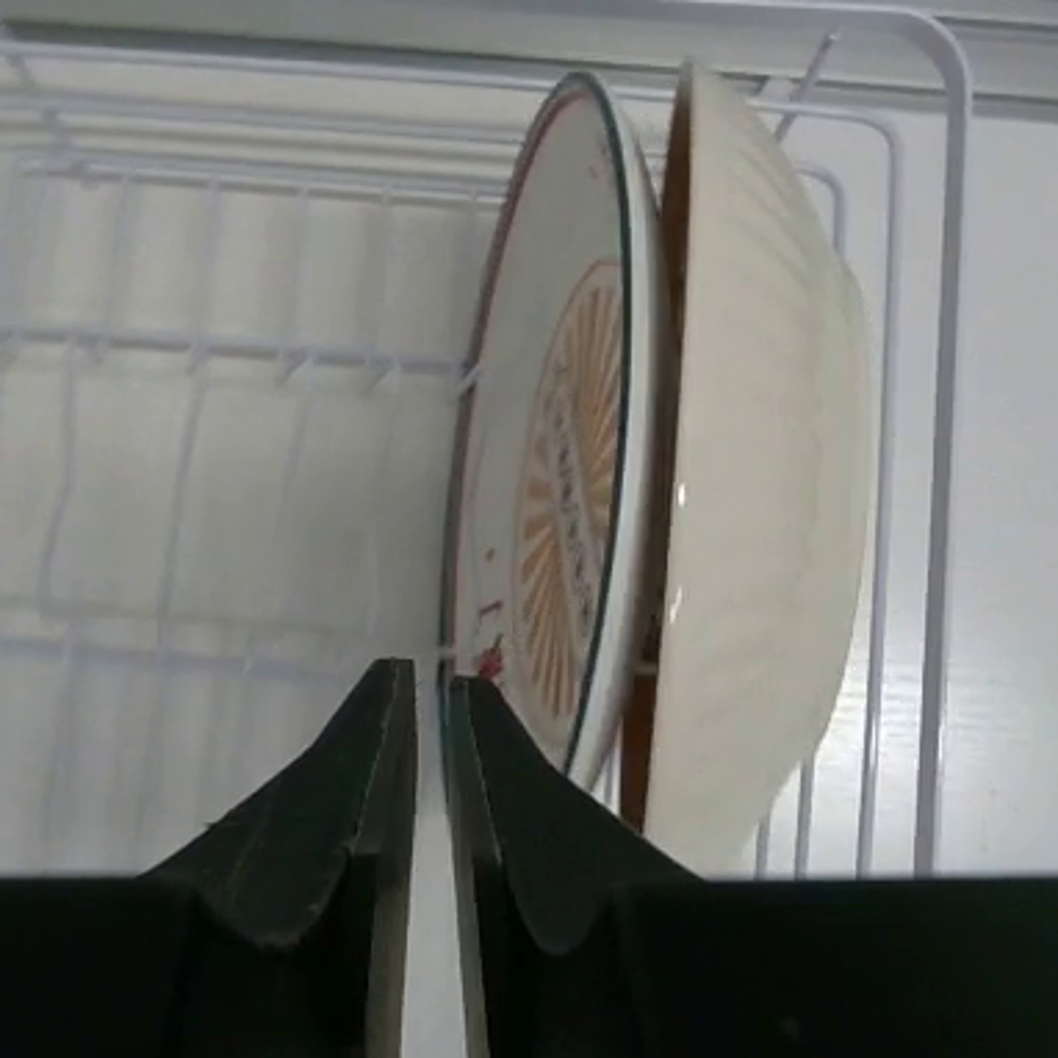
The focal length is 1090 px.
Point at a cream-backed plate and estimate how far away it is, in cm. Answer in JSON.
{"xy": [771, 486], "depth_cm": 19.0}
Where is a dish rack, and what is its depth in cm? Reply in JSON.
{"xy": [112, 380], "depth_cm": 39.2}
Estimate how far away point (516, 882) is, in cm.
8.0
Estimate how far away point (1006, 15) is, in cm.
40.6
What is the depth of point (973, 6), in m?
0.408
